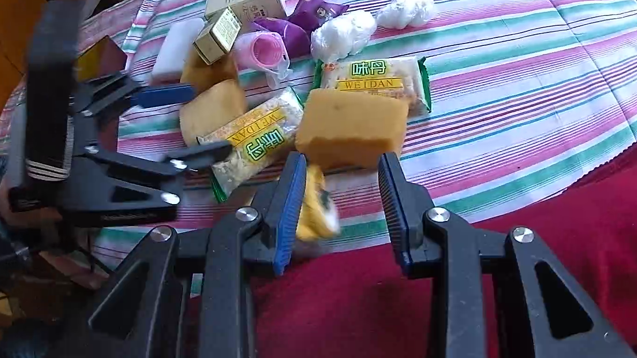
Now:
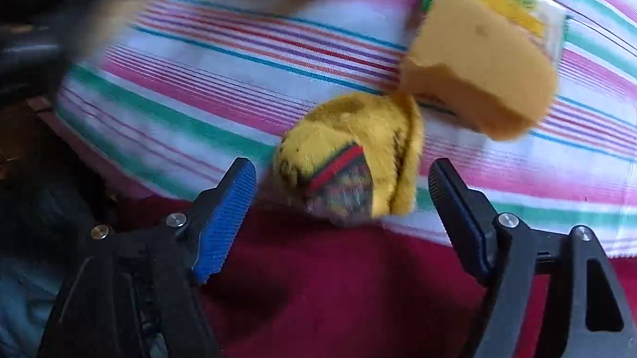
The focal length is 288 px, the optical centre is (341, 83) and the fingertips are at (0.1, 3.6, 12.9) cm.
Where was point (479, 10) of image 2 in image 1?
[335, 96]
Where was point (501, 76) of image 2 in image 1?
[355, 126]
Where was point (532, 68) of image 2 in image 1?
[378, 110]
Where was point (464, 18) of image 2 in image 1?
[324, 106]
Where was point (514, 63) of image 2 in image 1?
[363, 115]
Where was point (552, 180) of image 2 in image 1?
[470, 171]
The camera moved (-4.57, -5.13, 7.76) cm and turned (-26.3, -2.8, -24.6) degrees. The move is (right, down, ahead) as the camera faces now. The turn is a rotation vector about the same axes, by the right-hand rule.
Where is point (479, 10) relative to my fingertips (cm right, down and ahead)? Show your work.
Same point in image 1: (335, 96)
Lens distortion: too large to triangulate
Depth by eye ≈ 12.8 cm
Right of the camera ≈ 6.8 cm
Down from the camera ≈ -3.6 cm
Offset = (right, down, depth) - fingertips = (6.8, -3.6, 12.8) - (0.1, 3.6, 12.9) = (6.7, -7.2, -0.1) cm
Between the fingers? no
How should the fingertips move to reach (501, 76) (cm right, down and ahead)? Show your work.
Same point in image 1: (355, 126)
Lens distortion: too large to triangulate
Depth by eye ≈ 11.4 cm
Right of the camera ≈ 7.2 cm
Down from the camera ≈ -0.3 cm
Offset = (right, down, depth) - fingertips = (7.2, -0.3, 11.4) - (0.1, 3.6, 12.9) = (7.1, -3.9, -1.5) cm
Between the fingers? no
